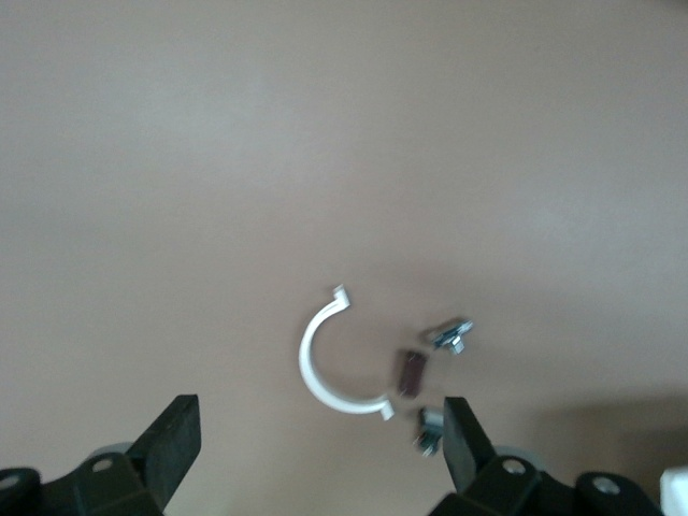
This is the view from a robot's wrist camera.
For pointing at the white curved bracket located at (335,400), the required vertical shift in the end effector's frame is down.
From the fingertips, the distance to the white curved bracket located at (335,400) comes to 44.5 centimeters.
